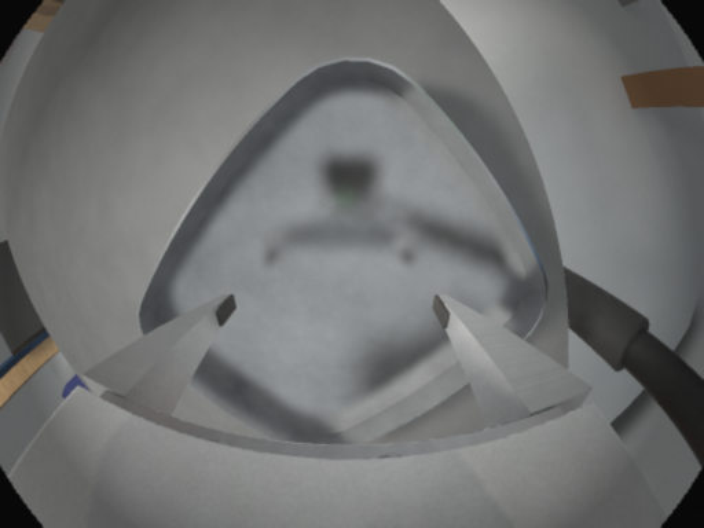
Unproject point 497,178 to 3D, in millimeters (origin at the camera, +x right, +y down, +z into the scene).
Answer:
(92, -54, 135)

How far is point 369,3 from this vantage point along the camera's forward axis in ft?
0.316

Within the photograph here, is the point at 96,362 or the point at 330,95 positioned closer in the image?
the point at 330,95

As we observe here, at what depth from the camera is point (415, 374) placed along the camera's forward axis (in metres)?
0.182

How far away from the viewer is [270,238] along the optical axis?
145mm

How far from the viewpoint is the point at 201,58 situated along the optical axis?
10.5cm

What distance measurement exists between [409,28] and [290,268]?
0.171m

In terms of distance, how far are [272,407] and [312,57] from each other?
0.271 metres

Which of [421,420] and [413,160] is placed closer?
[413,160]

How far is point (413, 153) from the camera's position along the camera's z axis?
0.423 ft

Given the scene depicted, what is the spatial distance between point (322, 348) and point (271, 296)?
0.052 m

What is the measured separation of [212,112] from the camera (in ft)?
0.394

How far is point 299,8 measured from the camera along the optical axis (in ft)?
0.319

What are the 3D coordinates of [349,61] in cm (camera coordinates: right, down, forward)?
(-0.1, -9.5, 9.1)

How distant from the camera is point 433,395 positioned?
17.1cm

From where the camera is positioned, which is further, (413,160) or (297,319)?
(297,319)

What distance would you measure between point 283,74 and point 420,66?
80 mm

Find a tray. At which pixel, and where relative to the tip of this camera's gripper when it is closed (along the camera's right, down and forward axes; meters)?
(344, 259), offset (0.006, -0.022, 0.028)
